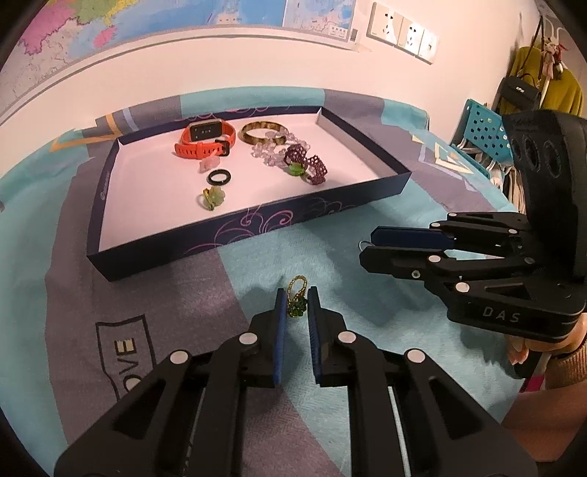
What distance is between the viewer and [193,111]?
27.8 centimetres

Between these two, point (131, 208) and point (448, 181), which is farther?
point (448, 181)

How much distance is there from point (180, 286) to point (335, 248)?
116mm

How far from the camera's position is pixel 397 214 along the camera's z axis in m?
0.212

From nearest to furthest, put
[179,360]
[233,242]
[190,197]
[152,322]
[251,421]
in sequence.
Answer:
[179,360] < [251,421] < [152,322] < [233,242] < [190,197]

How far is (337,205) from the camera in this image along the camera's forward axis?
0.622 feet

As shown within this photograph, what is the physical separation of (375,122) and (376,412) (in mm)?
536

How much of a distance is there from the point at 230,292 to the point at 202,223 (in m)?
0.047

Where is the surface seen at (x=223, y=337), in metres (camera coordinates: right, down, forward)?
(-0.042, 0.058, 0.117)

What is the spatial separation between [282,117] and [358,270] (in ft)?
0.797

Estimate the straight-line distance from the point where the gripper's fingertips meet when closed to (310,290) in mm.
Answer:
16

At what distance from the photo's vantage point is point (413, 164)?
0.983 ft

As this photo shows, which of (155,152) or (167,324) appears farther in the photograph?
(155,152)

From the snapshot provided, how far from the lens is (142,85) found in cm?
21.9

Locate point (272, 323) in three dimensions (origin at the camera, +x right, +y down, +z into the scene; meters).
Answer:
(-0.010, 0.037, 0.091)

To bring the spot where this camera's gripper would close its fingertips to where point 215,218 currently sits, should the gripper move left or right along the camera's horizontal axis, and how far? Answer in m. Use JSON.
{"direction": "left", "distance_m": 0.049}

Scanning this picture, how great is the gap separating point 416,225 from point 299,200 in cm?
13.0

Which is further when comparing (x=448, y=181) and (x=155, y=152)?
(x=448, y=181)

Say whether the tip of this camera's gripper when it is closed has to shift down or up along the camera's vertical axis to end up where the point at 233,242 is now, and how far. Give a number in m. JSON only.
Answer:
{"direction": "up", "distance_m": 0.031}

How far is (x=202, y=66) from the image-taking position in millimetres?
247

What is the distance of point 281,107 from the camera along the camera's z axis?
281 mm

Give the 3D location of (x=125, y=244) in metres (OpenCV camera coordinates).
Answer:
(-0.103, 0.004, 0.108)

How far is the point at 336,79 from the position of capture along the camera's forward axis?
35.8 cm

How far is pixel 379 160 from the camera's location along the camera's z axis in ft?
0.819

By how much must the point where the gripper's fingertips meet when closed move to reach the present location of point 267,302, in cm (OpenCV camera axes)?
(-1.7, 0.6, 0.6)

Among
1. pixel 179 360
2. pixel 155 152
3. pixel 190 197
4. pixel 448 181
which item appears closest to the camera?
pixel 179 360

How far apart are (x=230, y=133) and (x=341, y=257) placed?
0.195 metres
